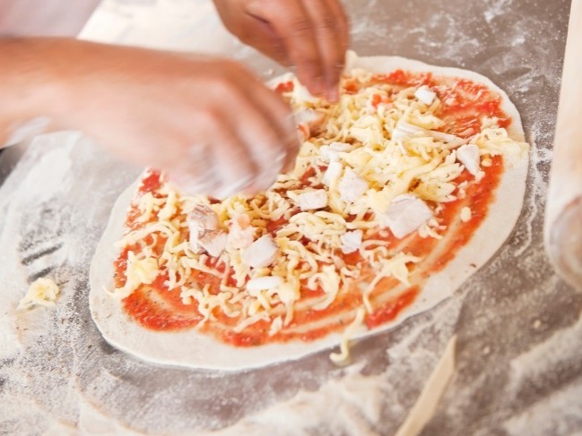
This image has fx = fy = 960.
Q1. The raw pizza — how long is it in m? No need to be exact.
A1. 0.30 m.

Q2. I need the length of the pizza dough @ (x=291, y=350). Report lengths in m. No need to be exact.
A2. 0.28 m.

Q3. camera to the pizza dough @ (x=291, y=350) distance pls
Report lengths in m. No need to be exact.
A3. 0.57 m.

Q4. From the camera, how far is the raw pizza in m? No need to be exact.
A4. 0.61 m.

